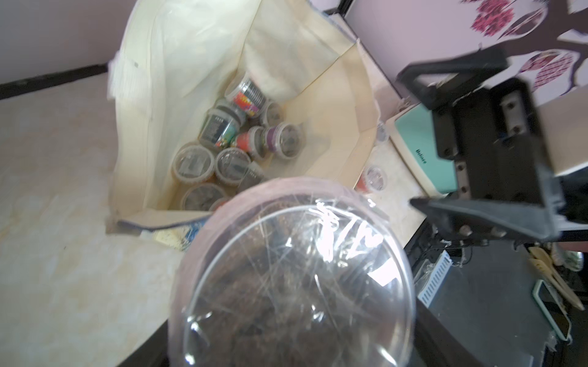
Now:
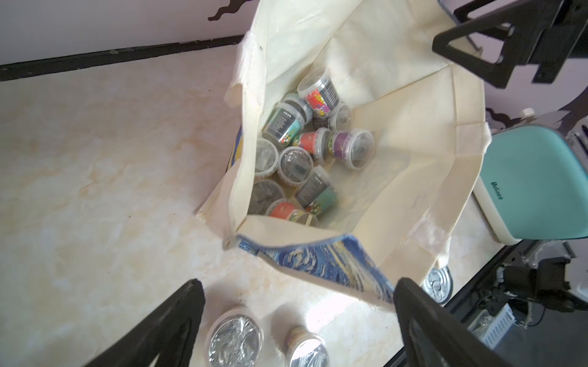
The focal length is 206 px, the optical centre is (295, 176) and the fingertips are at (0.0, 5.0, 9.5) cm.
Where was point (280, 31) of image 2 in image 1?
[182, 44]
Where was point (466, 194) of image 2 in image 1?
[362, 164]
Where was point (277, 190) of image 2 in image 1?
[217, 192]
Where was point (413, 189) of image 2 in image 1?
[328, 167]
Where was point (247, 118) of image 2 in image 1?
[124, 126]
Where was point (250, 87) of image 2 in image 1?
[125, 99]
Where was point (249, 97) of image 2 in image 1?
[125, 108]
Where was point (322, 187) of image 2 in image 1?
[256, 180]
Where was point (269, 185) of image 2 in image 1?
[209, 188]
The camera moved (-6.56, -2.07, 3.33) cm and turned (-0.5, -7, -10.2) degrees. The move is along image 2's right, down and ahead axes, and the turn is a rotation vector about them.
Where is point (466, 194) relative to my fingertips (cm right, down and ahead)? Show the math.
In image 1: (362, 164)
Lens distortion: small
Without the rotation = (362, 164) rotated by (0.5, 7, 10.2) degrees = (392, 177)
Shift in x = 392 - 466 = -74 px
Pixels from centre = 392 - 295 = 97 px
Depth = (focal length * move right - pixels from centre * move ahead) / shift = (206 * (-6.56) - 97 * 3.33) / (-74) = (-1351.36 - 323.01) / (-74) = -1674.37 / (-74) = 22.6 cm
Right of the camera = (x - centre x) * depth / focal length = (466 - 295) * 22.6 / 206 = 18.8 cm
Down from the camera = (y - centre y) * depth / focal length = (194 - 176) * 22.6 / 206 = 2.0 cm
From the fingertips = (right, down, depth) - fingertips = (18.8, 2.0, 22.6) - (0.0, 5.0, 9.5) = (18.8, -3.0, 13.1) cm
If I closed now, would that point be between the fingertips? no
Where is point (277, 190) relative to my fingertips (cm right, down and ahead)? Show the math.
In image 1: (217, 192)
Lens distortion: small
Without the rotation = (217, 192) rotated by (0.5, 7, 10.2) degrees = (243, 178)
Shift in x = 243 - 277 = -34 px
Pixels from centre = 243 - 295 = -52 px
Depth = (focal length * move right - pixels from centre * move ahead) / shift = (206 * (-6.56) - (-52) * 3.33) / (-34) = (-1351.36 - (-173.16)) / (-34) = -1178.2 / (-34) = 34.7 cm
Right of the camera: about -3.1 cm
Down from the camera: about 2.2 cm
From the fingertips = (right, down, depth) - fingertips = (-3.1, 2.2, 34.7) - (0.0, 5.0, 9.5) = (-3.1, -2.8, 25.2) cm
If I closed now, would that point be between the fingertips? no
